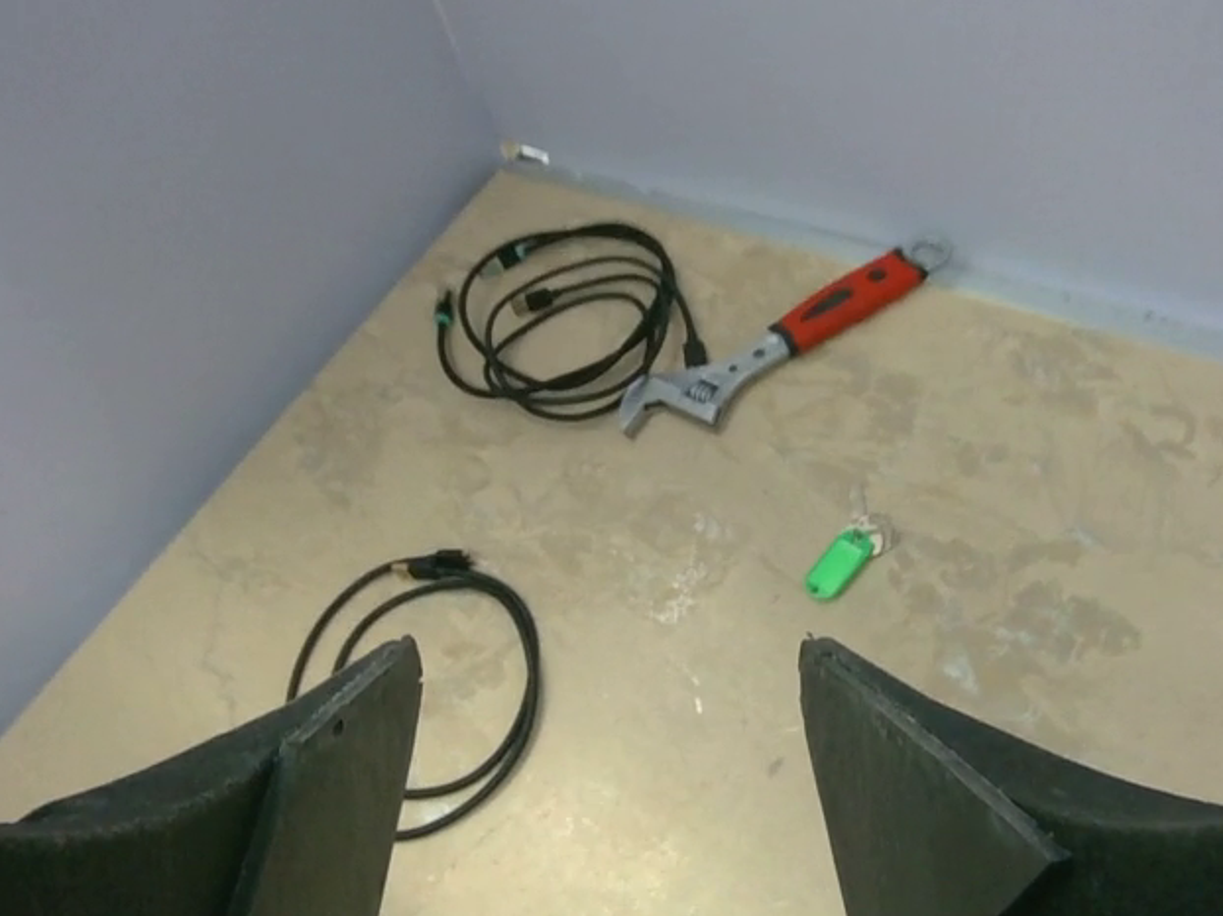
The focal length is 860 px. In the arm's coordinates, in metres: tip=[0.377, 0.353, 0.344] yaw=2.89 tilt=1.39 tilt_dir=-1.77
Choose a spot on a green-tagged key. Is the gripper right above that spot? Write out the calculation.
Green-tagged key: pixel (846, 559)
Where the gripper would land: (803, 888)
Offset right in the image ≈ 0.044 m
Offset up in the image ≈ 0.170 m
Image right, in the arm's axes = (cos(yaw), sin(yaw)) = (cos(2.89), sin(2.89)) = (-0.969, 0.249)
Image up, in the arm's axes = (-sin(yaw), cos(yaw)) = (-0.249, -0.969)
Move = offset right × image right + offset up × image up = 0.044 × (-0.969, 0.249) + 0.170 × (-0.249, -0.969) = (-0.085, -0.154) m
Goal = tip + move = (0.377, 0.353) + (-0.085, -0.154) = (0.292, 0.199) m
Length of the move = √((-0.085)² + (-0.154)²) = 0.176 m
Lined up (within 0.02 m)? 0.176 ≥ 0.02, so no
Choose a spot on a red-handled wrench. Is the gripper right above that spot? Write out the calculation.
Red-handled wrench: pixel (695, 392)
Where the gripper would land: (803, 888)
Offset right in the image ≈ -0.036 m
Offset up in the image ≈ 0.301 m
Image right, in the arm's axes = (cos(yaw), sin(yaw)) = (cos(2.89), sin(2.89)) = (-0.969, 0.249)
Image up, in the arm's axes = (-sin(yaw), cos(yaw)) = (-0.249, -0.969)
Move = offset right × image right + offset up × image up = -0.036 × (-0.969, 0.249) + 0.301 × (-0.249, -0.969) = (-0.040, -0.301) m
Goal = tip + move = (0.377, 0.353) + (-0.040, -0.301) = (0.337, 0.052) m
Length of the move = √((-0.040)² + (-0.301)²) = 0.304 m
Lined up (within 0.02 m)? 0.304 ≥ 0.02, so no
